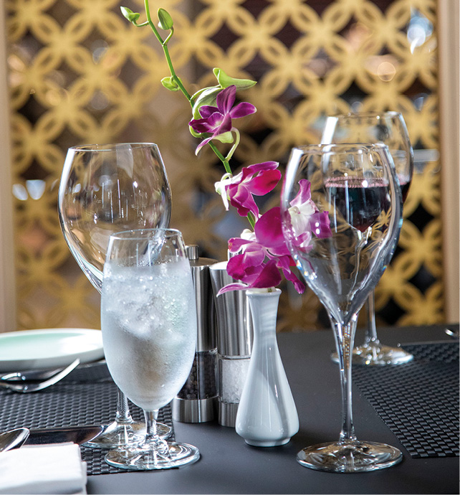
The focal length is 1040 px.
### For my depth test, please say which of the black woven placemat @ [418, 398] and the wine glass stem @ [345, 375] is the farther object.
The black woven placemat

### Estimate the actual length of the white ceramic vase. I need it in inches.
Roughly 4.4 inches

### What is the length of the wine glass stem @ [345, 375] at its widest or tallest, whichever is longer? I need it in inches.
Roughly 3.1 inches

